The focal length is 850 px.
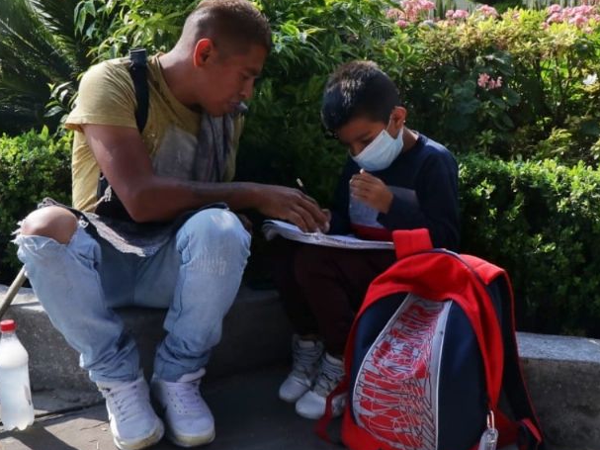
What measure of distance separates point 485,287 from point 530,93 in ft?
6.15

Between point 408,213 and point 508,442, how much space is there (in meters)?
0.76

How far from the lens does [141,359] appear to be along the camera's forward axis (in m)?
2.93

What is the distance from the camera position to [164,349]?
8.80 feet

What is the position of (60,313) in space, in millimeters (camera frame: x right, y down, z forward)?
(-695, 256, 2455)

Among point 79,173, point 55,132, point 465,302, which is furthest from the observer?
point 55,132

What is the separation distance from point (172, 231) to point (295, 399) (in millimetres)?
749

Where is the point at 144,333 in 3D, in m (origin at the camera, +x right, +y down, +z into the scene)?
(-0.53, 0.37, 2.91)

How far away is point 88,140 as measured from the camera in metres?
2.59

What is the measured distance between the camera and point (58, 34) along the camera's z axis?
4.37m

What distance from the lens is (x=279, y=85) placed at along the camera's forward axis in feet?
10.8

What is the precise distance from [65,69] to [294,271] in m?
2.17

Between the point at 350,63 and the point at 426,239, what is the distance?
0.69 m

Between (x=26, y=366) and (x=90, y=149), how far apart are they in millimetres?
733

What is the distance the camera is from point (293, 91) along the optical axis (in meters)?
3.24

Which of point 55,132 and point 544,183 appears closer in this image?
point 544,183

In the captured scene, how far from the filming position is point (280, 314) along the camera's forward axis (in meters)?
3.15

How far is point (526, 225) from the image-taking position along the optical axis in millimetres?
2952

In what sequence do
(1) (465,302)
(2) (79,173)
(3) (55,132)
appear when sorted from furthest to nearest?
(3) (55,132) > (2) (79,173) > (1) (465,302)

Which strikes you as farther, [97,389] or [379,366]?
[97,389]

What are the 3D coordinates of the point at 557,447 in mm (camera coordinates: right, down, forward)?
(813, 703, 2700)

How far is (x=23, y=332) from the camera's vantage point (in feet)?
9.71

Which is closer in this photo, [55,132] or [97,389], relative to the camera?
[97,389]
